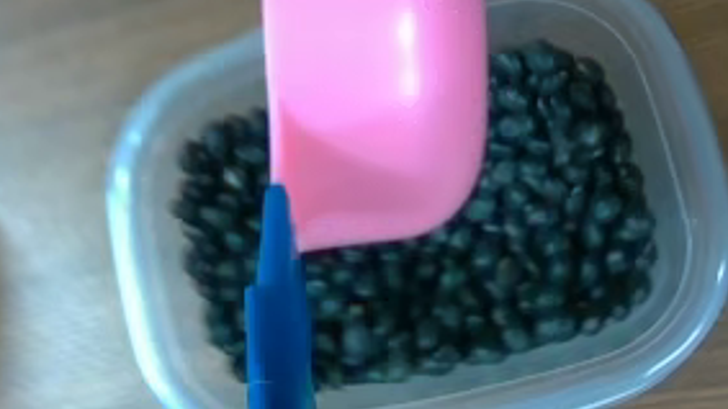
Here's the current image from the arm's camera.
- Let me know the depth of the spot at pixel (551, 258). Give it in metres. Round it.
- 0.25 m
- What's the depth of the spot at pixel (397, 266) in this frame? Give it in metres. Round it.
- 0.27 m
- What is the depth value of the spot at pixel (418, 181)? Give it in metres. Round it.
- 0.13 m
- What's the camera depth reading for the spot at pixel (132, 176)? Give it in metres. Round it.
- 0.24 m
